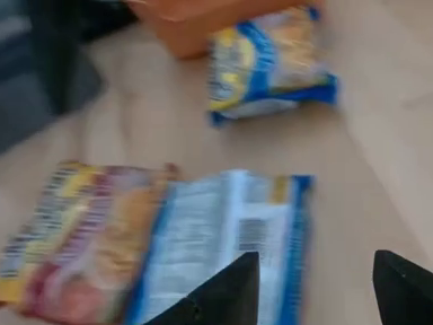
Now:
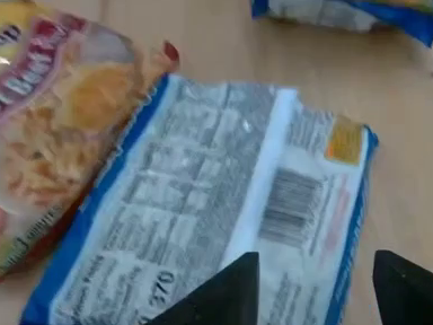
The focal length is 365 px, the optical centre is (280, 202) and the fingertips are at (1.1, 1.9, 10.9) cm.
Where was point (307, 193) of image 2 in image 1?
[261, 229]
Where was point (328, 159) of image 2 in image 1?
[271, 205]
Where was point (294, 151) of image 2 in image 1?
[249, 206]
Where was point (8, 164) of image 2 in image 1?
[98, 263]
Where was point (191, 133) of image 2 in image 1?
[190, 214]
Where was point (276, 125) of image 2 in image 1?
[235, 194]
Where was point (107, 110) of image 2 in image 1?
[143, 216]
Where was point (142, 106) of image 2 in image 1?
[160, 207]
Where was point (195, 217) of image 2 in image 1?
[201, 262]
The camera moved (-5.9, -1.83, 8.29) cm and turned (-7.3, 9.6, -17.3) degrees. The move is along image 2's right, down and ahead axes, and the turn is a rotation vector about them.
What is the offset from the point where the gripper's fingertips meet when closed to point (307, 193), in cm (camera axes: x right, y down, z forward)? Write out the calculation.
Match in image 1: (261, 229)
Lens distortion: small
With the camera's turn undone = (261, 229) rotated by (7.3, -9.6, 17.3) degrees = (199, 167)
Shift in x = 199 - 307 = -108 px
Pixels from centre = 199 - 280 = -81 px
Depth = (focal length × move right - pixels from centre × move ahead) / shift = (365 × (-5.9) - (-81) × 8.29) / (-108) = (-2153.5 - (-671.49)) / (-108) = -1482.01 / (-108) = 13.7 cm
Right of the camera = (x - centre x) × depth / focal length = (307 - 280) × 13.7 / 365 = 1.0 cm
Down from the camera = (y - centre y) × depth / focal length = (193 - 202) × 13.7 / 365 = -0.3 cm
From the fingertips = (right, down, depth) - fingertips = (1.0, -0.3, 13.7) - (1.1, 1.9, 10.9) = (-0.1, -2.2, 2.8) cm
Is that point where the fingertips would close? no
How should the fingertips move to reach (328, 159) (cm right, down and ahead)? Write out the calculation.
Match in image 1: (271, 205)
Lens distortion: small
With the camera's turn undone = (271, 205) rotated by (7.3, -9.6, 17.3) degrees = (216, 146)
Shift in x = 216 - 328 = -112 px
Pixels from centre = 216 - 280 = -64 px
Depth = (focal length × move right - pixels from centre × move ahead) / shift = (365 × (-5.9) - (-64) × 8.29) / (-112) = (-2153.5 - (-530.56)) / (-112) = -1622.94 / (-112) = 14.5 cm
Right of the camera = (x - centre x) × depth / focal length = (328 - 280) × 14.5 / 365 = 1.9 cm
Down from the camera = (y - centre y) × depth / focal length = (159 - 202) × 14.5 / 365 = -1.7 cm
From the fingertips = (right, down, depth) - fingertips = (1.9, -1.7, 14.5) - (1.1, 1.9, 10.9) = (0.8, -3.6, 3.6) cm
Is that point where the fingertips would close? no
